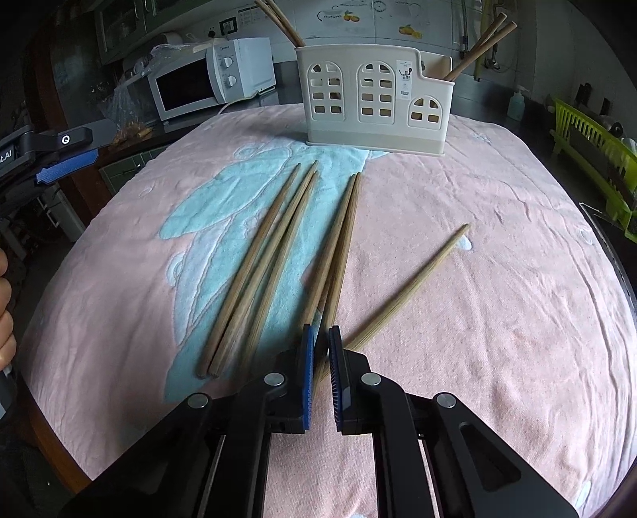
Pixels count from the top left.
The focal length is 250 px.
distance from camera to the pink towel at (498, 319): 0.133 meters.
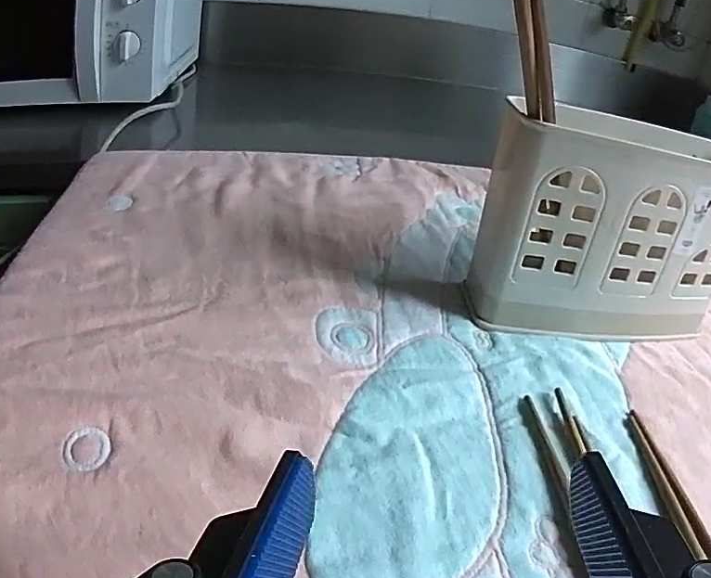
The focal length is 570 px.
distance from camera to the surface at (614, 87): 1.106 meters.
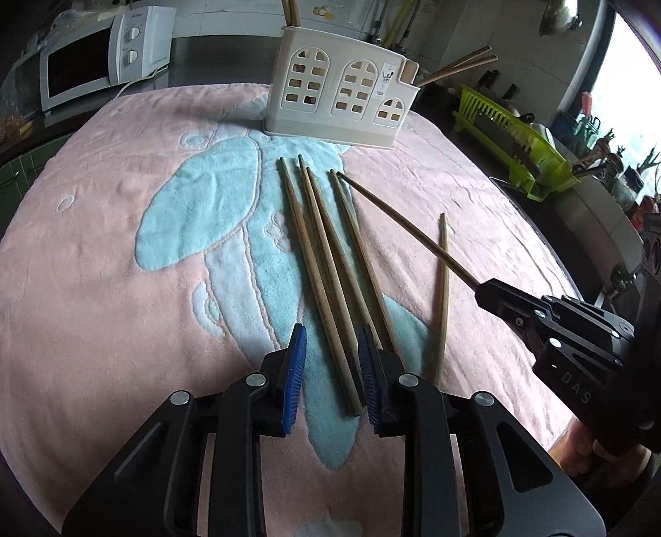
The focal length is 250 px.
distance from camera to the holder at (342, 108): 0.274 meters.
